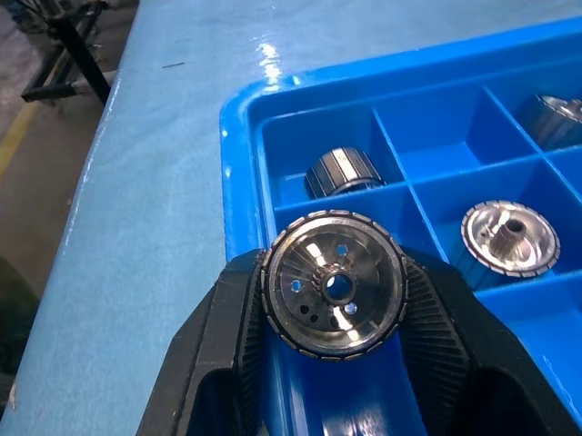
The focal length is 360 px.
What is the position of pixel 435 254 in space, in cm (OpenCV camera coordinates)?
(4.7, 1.3, 11.1)

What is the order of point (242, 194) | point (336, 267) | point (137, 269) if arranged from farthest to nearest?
point (137, 269) > point (242, 194) > point (336, 267)

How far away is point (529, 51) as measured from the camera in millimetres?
153

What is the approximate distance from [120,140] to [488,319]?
26.6 centimetres

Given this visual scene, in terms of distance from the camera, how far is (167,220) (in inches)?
8.35

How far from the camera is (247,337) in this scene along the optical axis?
6.7cm

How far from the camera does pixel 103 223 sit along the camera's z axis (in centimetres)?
21.7

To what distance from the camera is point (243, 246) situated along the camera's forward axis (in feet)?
0.369

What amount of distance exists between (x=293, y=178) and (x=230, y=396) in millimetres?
135

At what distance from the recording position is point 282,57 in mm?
317

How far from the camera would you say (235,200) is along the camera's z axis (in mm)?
123

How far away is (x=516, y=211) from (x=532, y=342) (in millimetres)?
50

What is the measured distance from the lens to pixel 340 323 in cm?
8.4

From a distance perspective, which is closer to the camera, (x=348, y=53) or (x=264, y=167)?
(x=264, y=167)

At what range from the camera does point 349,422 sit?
118 millimetres

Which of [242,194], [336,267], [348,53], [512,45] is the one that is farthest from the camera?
[348,53]

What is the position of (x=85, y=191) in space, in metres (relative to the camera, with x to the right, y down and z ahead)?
(-0.129, -0.015, 0.237)

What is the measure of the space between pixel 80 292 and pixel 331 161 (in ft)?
0.479

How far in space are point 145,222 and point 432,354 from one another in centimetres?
18.1

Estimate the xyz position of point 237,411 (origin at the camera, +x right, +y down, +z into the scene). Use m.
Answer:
(-0.008, 0.035, 0.063)

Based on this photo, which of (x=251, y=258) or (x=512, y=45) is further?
(x=512, y=45)

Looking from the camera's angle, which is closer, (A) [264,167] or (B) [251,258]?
(B) [251,258]
